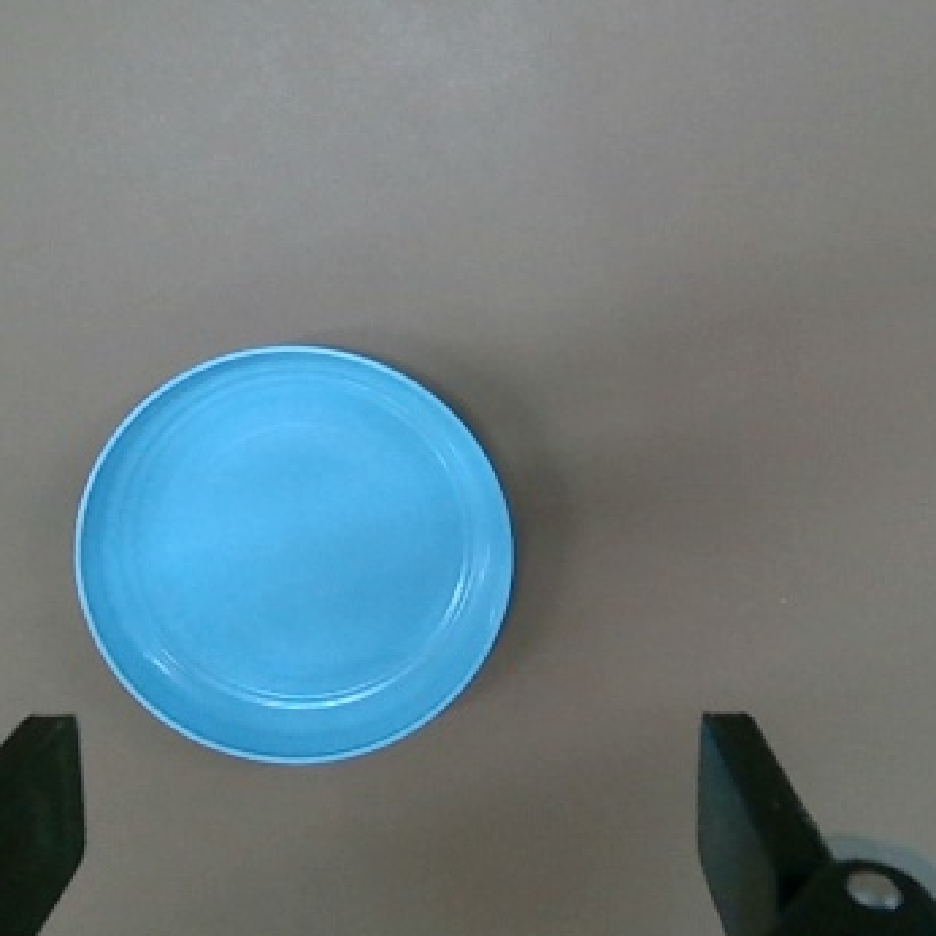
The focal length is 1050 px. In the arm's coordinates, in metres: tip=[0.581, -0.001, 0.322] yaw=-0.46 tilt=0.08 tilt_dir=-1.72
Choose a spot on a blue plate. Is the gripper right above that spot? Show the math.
Blue plate: at (298, 531)
Where the gripper would land: (421, 359)
Offset right in the picture ≈ -0.059 m
Offset up in the picture ≈ -0.078 m
Picture right, in the arm's axes = (cos(yaw), sin(yaw)) = (cos(-0.46), sin(-0.46)) = (0.896, -0.444)
Picture up, in the arm's axes = (-sin(yaw), cos(yaw)) = (0.444, 0.896)
Move = offset right × picture right + offset up × picture up = -0.059 × (0.896, -0.444) + (-0.078) × (0.444, 0.896) = (-0.087, -0.044) m
Goal = tip + move = (0.581, -0.001) + (-0.087, -0.044) = (0.494, -0.045) m
Length of the move = √((-0.087)² + (-0.044)²) = 0.097 m
Lined up (within 0.02 m)? 0.097 ≥ 0.02, so no
